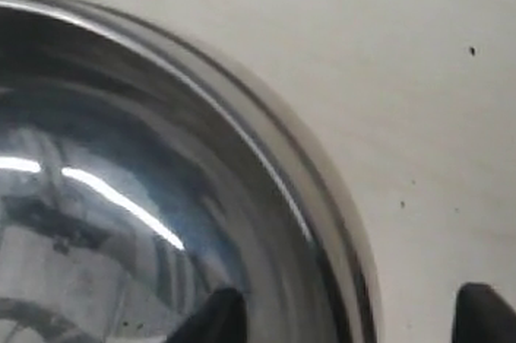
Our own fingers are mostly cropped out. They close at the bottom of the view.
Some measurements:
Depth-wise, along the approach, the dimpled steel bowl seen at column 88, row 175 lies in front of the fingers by 5.9 cm.
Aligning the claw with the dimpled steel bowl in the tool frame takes 6.2 cm left and 0.5 cm up.
